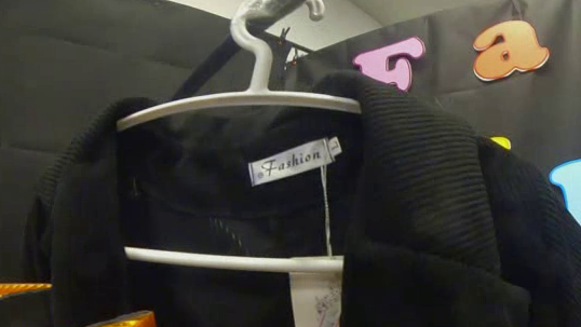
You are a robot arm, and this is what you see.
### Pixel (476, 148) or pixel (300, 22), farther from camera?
pixel (300, 22)

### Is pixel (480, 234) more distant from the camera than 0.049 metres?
Yes.

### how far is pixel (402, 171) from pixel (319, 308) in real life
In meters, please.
0.096

